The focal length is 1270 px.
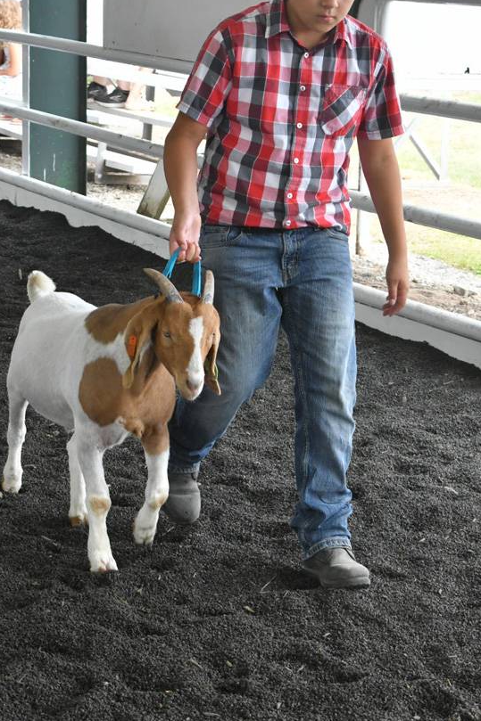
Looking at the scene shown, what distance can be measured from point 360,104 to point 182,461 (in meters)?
1.08

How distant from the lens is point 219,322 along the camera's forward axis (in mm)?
2927

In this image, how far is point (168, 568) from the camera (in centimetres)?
329

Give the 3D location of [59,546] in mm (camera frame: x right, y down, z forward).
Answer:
(-478, 492, 3368)

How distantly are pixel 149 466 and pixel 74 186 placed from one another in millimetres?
5096

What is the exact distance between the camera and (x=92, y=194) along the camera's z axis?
9.04 metres

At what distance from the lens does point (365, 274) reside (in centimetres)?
674

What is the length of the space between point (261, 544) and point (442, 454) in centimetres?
95

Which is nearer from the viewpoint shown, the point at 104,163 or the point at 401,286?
the point at 401,286

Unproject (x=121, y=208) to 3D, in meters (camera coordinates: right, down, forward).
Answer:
(-0.72, -0.92, 7.60)

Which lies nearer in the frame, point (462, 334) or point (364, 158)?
point (364, 158)

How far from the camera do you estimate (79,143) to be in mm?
7938

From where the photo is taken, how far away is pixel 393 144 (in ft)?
10.6

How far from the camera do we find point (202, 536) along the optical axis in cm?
348

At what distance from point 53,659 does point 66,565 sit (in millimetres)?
474

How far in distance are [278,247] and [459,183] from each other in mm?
7225

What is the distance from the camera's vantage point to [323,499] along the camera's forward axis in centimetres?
320

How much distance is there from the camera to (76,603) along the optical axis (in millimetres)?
3054

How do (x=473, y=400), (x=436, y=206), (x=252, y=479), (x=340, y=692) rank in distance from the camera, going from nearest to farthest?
(x=340, y=692) < (x=252, y=479) < (x=473, y=400) < (x=436, y=206)

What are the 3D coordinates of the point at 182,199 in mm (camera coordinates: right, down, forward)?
(-135, -376, 2933)

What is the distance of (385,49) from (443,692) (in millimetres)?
1511

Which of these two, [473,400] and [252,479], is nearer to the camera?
[252,479]

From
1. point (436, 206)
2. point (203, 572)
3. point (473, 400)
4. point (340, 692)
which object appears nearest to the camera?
point (340, 692)
